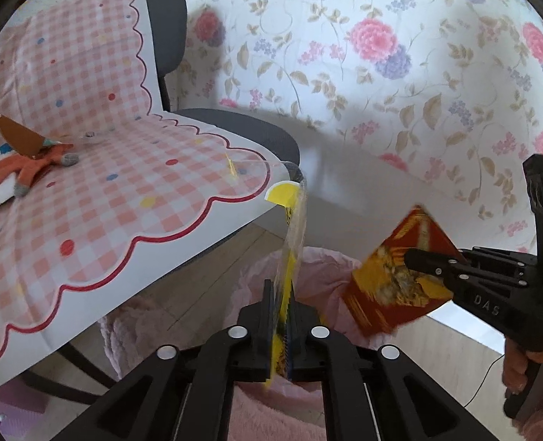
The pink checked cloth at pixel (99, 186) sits 190 mm from the camera.
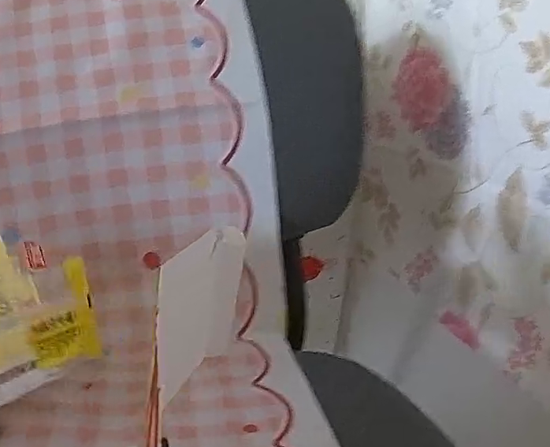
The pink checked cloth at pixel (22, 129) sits 346 mm from the camera.
